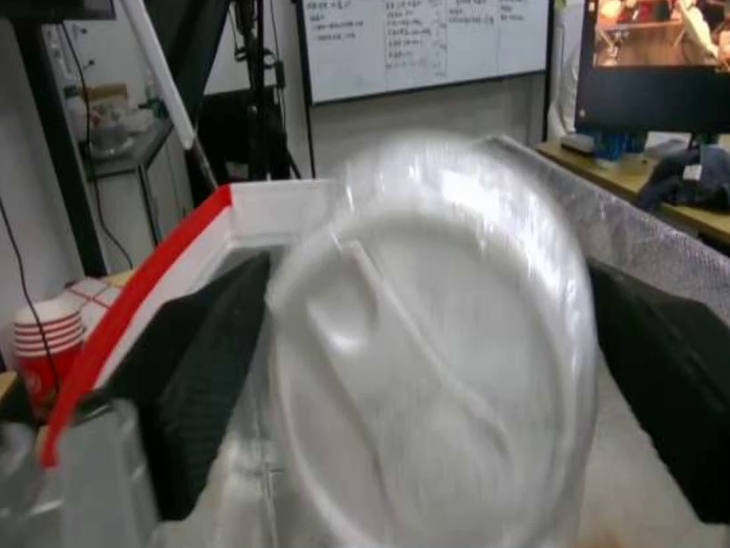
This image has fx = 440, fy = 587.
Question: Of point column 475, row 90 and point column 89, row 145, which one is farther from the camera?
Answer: point column 475, row 90

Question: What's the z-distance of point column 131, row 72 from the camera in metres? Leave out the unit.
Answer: 2.24

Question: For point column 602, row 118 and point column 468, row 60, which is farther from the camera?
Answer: point column 468, row 60

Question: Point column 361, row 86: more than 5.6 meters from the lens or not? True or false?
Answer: False

